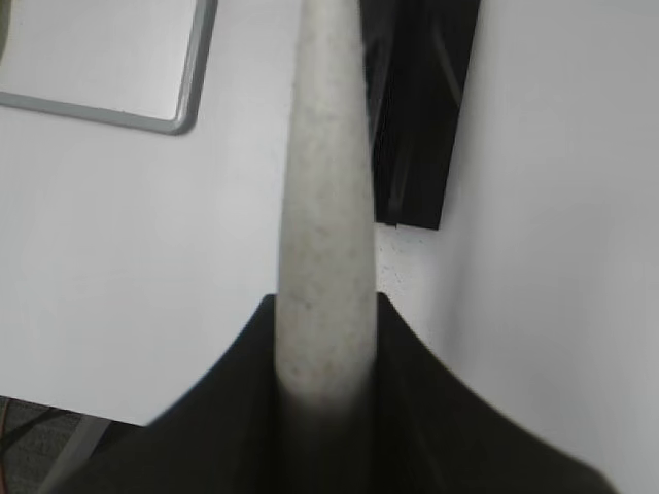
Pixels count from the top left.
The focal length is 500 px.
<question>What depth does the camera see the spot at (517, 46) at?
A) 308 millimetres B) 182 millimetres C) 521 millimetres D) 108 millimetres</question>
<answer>A</answer>
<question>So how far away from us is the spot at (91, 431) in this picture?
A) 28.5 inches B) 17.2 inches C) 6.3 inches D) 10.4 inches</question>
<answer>A</answer>
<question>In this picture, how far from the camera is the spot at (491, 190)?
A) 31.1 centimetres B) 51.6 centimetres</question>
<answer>A</answer>
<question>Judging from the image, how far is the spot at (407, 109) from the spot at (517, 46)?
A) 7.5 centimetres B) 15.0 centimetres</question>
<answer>B</answer>
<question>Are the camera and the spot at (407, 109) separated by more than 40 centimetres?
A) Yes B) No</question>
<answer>B</answer>
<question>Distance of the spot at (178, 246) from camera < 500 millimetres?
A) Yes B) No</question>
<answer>A</answer>
